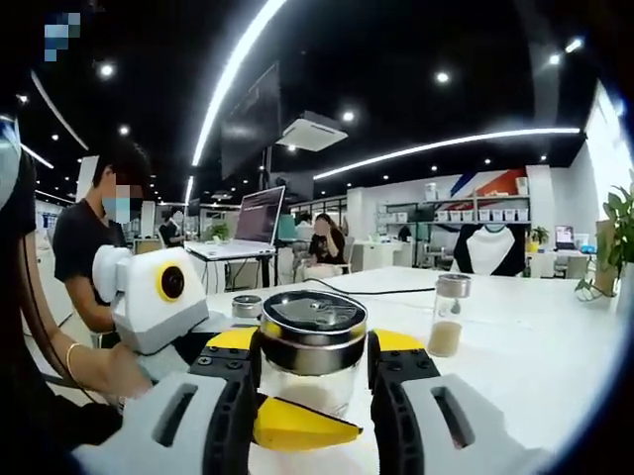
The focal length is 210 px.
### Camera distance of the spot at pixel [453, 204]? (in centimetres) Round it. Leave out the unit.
431

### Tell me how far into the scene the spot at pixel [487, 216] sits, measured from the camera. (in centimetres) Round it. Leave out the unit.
343

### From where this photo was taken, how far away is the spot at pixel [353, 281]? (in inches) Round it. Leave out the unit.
31

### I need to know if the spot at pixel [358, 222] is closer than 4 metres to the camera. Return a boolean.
false

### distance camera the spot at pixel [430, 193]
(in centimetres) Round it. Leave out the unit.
466

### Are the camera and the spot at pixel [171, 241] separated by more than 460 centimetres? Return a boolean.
false

